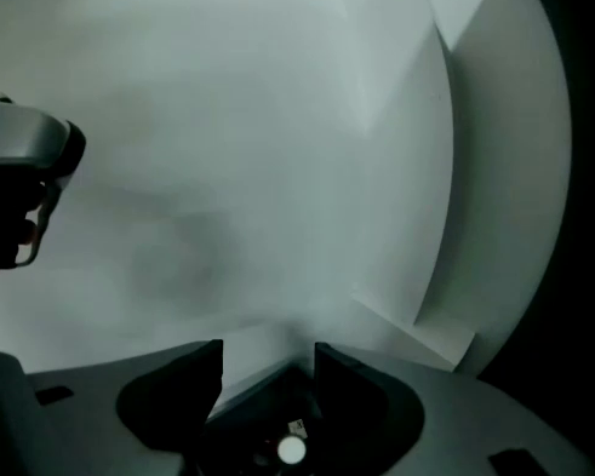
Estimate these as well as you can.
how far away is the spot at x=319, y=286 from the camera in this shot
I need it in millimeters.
The spot at x=319, y=286 sits about 336mm away.
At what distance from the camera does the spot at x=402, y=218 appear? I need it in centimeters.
I'd say 28.3cm.
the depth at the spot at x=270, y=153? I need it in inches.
Somewhere near 8.9in.
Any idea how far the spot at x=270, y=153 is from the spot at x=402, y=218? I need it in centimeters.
About 22.5cm apart.
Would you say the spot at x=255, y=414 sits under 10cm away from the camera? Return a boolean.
False
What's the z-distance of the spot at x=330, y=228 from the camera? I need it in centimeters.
It's roughly 31.3cm from the lens.
